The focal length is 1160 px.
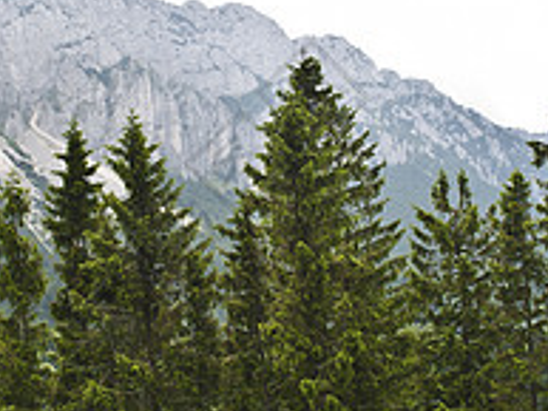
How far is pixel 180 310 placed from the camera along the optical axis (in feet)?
78.8

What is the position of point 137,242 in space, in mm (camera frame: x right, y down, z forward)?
(-2902, 775, 24038)

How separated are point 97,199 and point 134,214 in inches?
62.4

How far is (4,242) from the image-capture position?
25746 mm

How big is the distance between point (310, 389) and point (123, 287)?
4565mm

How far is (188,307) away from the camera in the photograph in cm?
2434

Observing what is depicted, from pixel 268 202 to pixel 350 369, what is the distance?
4047 mm

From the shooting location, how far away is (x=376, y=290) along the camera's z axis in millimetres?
24334

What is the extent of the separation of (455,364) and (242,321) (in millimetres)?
5256

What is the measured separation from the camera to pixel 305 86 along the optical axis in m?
25.4

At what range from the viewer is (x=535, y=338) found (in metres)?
27.4

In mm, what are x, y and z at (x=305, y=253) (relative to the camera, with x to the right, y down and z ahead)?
(539, 946, 22689)

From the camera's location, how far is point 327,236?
23847mm

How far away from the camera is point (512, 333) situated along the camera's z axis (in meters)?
26.8

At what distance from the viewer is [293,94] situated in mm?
24458

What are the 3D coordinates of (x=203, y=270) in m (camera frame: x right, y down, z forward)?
(-1.58, 1.39, 24.62)

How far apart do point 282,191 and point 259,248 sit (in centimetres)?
128

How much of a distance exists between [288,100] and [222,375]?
19.2 feet
